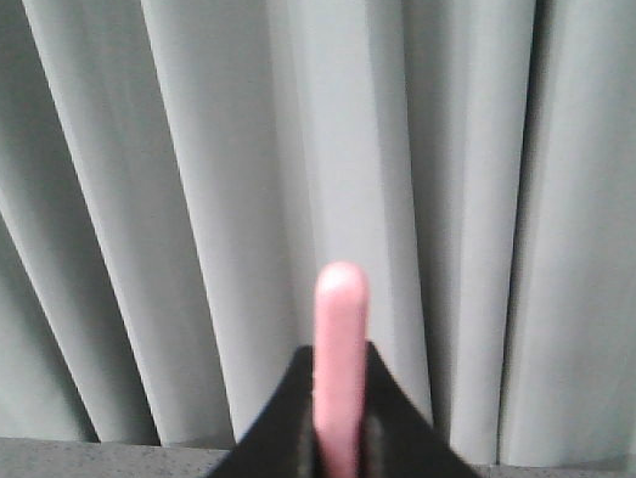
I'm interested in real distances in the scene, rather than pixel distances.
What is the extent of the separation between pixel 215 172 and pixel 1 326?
271 mm

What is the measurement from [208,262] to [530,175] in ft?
0.83

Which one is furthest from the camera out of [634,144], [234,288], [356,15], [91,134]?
[234,288]

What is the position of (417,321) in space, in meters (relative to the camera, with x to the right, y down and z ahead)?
(0.078, 0.065, 0.469)

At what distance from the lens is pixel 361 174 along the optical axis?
418 millimetres

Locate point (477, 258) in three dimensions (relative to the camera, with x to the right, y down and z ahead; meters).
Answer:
(0.115, 0.014, 0.432)

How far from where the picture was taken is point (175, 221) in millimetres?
513

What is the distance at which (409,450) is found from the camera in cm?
7.6

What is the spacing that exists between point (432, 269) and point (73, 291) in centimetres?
31.5

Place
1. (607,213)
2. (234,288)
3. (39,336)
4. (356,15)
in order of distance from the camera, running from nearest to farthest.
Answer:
1. (356,15)
2. (607,213)
3. (234,288)
4. (39,336)

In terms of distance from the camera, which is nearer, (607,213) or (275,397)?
(275,397)

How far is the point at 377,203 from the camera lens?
42.3 cm

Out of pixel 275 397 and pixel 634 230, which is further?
pixel 634 230

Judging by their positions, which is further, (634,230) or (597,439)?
(597,439)

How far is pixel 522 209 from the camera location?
16.69 inches

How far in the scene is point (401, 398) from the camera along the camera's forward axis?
9.1 cm

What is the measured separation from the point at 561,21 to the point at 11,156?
41.0cm

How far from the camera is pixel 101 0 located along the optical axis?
0.41 metres

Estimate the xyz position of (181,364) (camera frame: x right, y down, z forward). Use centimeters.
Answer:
(-12.7, 11.7, 56.9)

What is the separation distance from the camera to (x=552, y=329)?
1.482 ft

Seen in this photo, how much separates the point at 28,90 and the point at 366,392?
1.527 feet

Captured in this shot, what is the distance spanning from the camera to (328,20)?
37.3 cm

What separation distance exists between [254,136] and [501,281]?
21.1 cm
